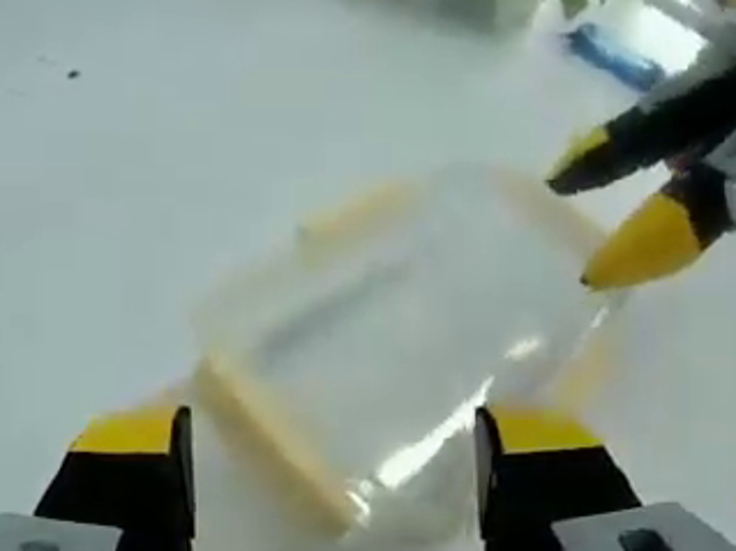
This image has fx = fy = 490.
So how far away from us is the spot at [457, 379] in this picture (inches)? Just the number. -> 8.9
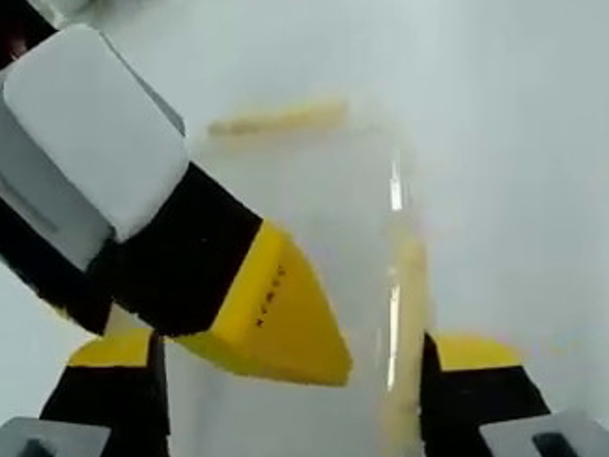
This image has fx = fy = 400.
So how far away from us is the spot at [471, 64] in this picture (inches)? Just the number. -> 8.8
